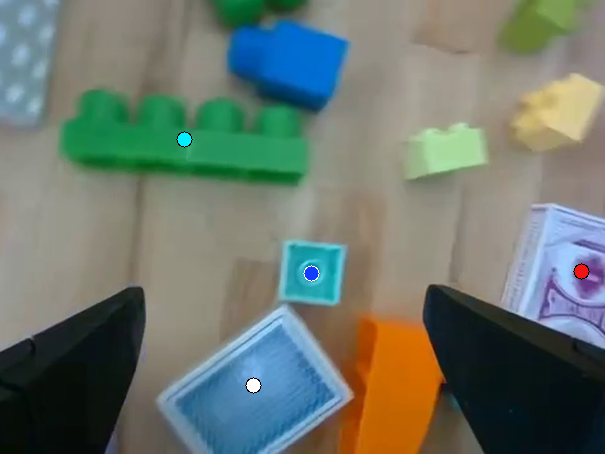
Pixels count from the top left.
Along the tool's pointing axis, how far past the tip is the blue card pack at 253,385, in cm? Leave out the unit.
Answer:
8.5
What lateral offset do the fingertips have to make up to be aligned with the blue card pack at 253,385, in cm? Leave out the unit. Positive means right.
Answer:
-0.9
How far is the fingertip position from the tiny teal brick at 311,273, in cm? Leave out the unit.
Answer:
11.4
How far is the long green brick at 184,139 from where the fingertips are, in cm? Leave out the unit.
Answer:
12.5
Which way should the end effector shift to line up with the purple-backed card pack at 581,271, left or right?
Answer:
right
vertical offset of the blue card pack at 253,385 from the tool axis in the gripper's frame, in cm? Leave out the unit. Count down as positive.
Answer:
10.1
